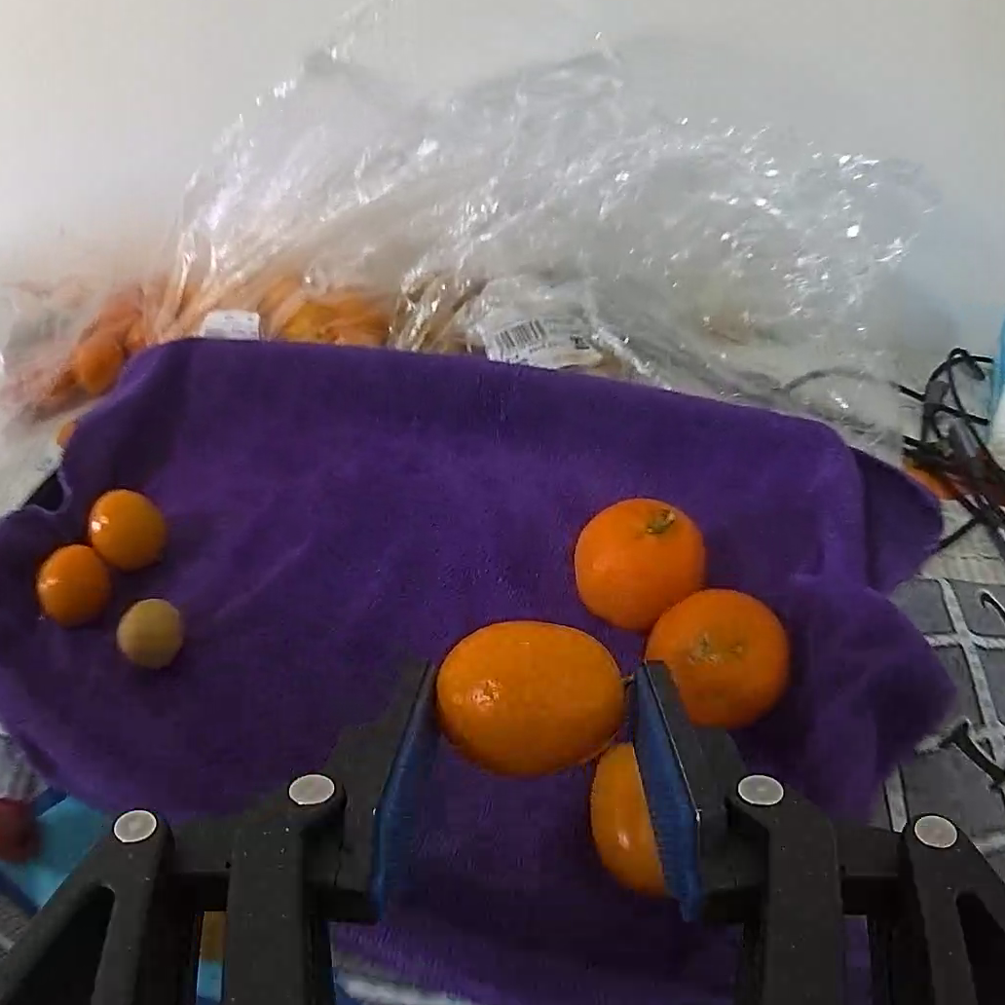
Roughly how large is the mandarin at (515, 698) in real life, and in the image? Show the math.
Physical size ≈ 3.6 cm
Endpoints: (436, 698), (625, 698)
Size in pixels = 625 - 436 = 189 px
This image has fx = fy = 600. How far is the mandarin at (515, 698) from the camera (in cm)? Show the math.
Distance = focal length · physical size / size in pixels = 600 · 3.6 / 189 = 11.4 cm
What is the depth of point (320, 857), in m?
0.068
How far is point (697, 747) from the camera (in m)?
0.090
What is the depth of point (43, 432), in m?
0.298
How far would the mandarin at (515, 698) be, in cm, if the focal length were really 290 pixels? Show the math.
Distance = focal length · physical size / size in pixels = 290 · 3.6 / 189 = 5.5 cm
